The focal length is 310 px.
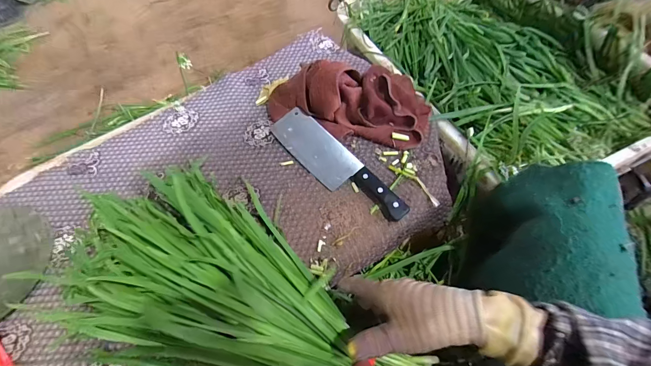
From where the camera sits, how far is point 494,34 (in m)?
0.696

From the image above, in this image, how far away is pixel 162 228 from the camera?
356mm

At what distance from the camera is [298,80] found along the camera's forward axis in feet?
1.708

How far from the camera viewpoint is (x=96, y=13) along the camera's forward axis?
1404mm

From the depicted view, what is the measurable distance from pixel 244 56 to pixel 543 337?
1206mm

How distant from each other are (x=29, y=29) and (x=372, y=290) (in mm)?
1846

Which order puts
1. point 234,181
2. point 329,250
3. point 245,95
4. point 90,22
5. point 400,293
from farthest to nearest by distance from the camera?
1. point 90,22
2. point 245,95
3. point 234,181
4. point 329,250
5. point 400,293

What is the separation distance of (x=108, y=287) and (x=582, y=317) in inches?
17.62

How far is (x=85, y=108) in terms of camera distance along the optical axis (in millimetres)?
1101

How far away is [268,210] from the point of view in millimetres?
466

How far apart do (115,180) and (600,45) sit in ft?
2.998

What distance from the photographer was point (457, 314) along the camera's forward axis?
28.2 cm

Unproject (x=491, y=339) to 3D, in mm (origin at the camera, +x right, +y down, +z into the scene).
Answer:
(144, 136, 272)

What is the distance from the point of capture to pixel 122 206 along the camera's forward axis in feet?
1.219

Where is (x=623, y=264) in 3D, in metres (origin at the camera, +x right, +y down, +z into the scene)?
(0.311, 0.085, 0.330)

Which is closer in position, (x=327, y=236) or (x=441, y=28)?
(x=327, y=236)

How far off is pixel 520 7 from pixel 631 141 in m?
0.426

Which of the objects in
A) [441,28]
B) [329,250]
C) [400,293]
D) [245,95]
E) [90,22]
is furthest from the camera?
[90,22]

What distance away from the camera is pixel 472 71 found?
2.014 ft

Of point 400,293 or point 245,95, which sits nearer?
point 400,293

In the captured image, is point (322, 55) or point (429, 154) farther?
point (322, 55)

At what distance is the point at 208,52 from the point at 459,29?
0.942m

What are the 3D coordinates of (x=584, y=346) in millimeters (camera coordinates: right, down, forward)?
(199, 126, 242)
